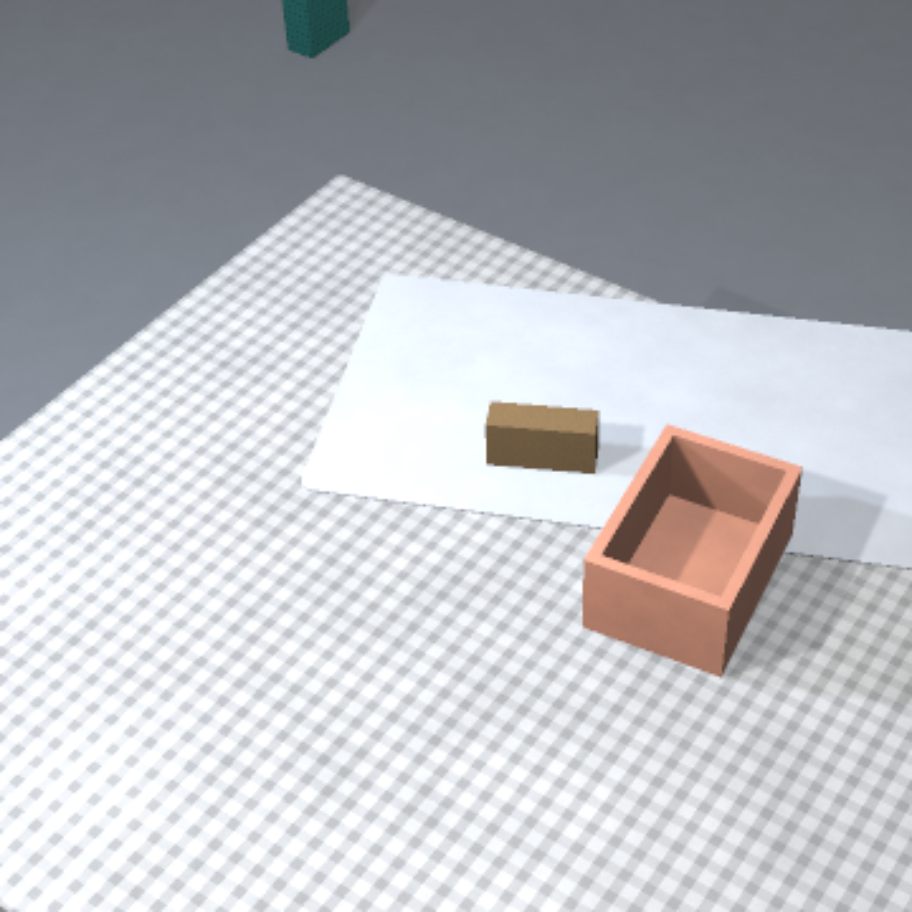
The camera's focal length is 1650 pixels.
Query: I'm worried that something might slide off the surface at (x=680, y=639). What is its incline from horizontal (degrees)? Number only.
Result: 90
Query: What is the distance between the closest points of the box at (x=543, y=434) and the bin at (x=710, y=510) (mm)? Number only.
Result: 48
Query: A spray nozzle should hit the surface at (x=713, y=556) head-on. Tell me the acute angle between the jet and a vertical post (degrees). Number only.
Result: 0
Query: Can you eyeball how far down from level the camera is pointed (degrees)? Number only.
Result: 45
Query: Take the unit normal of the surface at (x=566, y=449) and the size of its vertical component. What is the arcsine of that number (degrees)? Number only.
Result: 0
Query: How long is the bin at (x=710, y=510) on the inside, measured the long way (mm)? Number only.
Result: 117
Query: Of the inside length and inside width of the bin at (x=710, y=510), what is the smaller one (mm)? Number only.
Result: 78
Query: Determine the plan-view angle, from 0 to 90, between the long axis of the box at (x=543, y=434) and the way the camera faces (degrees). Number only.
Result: 78
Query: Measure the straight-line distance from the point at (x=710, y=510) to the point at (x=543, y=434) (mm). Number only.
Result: 125
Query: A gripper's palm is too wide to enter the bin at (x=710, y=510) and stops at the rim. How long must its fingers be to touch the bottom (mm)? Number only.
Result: 56
